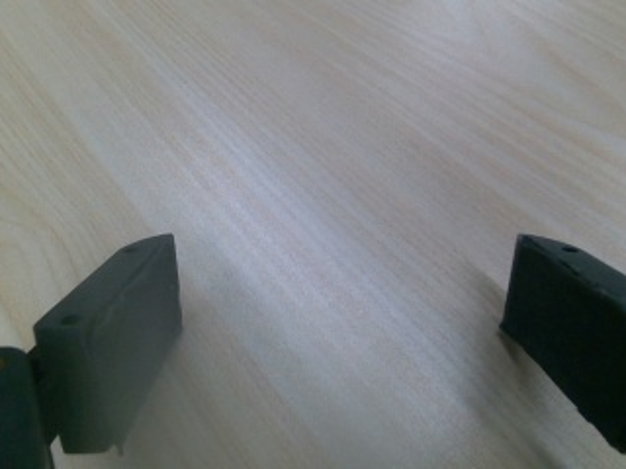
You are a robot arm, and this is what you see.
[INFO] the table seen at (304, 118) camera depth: 135 millimetres
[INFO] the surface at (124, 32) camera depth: 155 millimetres
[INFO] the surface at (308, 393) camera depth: 95 millimetres
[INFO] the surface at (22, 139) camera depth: 130 millimetres
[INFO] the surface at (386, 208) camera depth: 119 millimetres
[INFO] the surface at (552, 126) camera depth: 134 millimetres
